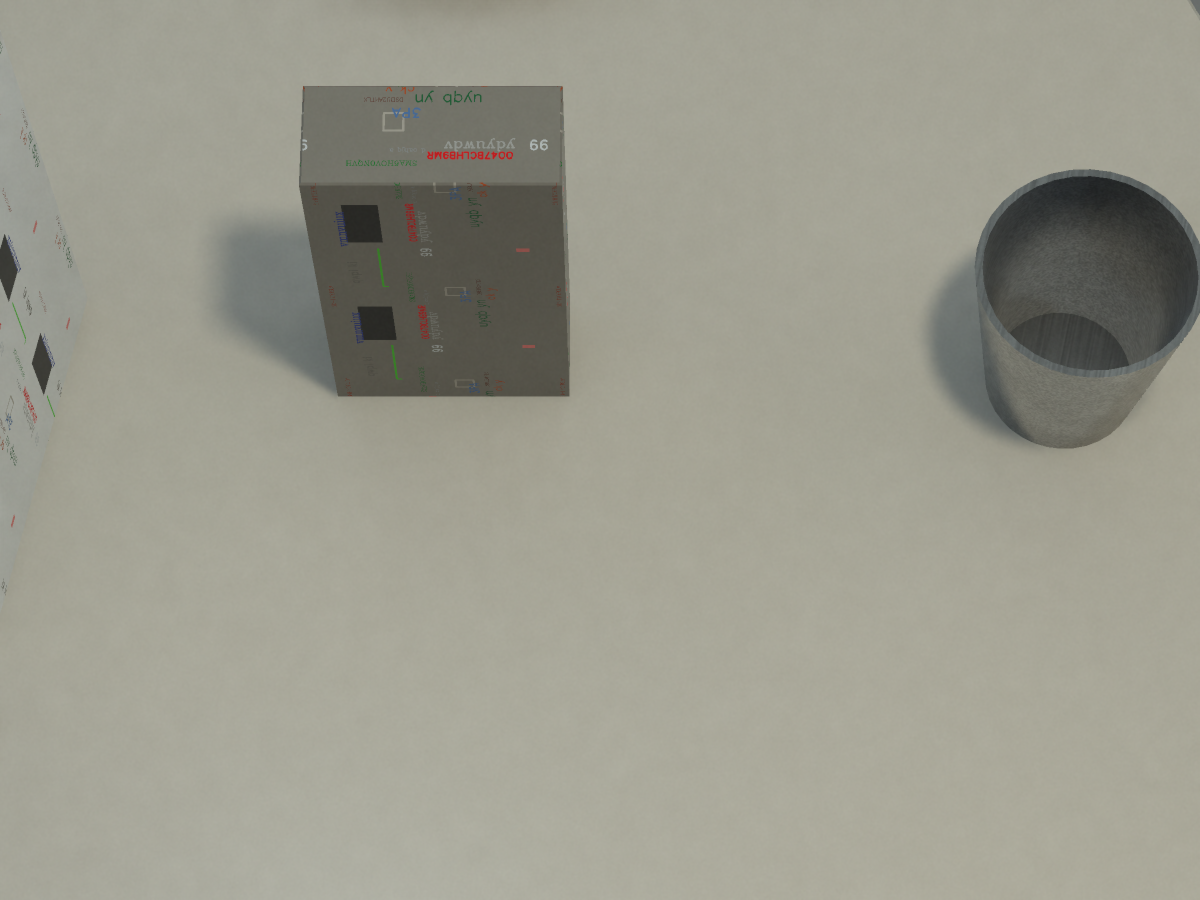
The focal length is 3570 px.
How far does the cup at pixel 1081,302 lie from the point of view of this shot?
Approx. 1.44 m
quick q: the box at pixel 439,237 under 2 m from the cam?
Yep
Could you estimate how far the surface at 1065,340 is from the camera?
Approx. 1.45 m
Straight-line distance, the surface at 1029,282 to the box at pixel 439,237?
Approx. 0.26 m
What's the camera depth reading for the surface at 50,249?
Approx. 1.38 m
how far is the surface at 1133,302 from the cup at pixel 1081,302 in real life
Approx. 0.03 m
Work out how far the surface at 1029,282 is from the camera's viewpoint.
Approx. 1.43 m
